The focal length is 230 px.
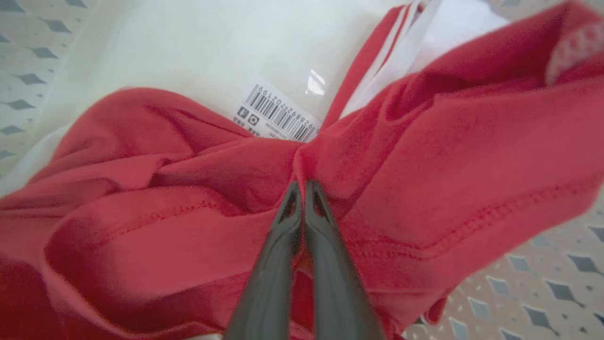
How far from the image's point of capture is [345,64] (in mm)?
138

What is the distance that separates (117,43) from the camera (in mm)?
116

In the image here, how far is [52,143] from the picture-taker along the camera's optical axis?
11.5 cm

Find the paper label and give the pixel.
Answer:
(278, 115)

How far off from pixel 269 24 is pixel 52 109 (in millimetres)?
125

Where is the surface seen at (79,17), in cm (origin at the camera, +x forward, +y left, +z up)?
(9.8, 10.6, 7.6)

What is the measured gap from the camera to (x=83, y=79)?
116mm

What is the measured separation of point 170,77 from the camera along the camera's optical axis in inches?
5.07

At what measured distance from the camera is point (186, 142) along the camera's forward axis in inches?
4.99

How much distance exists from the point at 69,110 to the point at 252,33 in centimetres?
11.0

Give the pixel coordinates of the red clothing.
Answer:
[425, 156]

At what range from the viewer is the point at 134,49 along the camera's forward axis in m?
0.12

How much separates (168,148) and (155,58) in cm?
5.2

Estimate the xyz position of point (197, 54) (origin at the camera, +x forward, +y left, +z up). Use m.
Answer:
(0.128, 0.061, 0.072)

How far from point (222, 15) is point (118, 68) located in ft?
0.21

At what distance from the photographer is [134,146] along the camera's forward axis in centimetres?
11.8
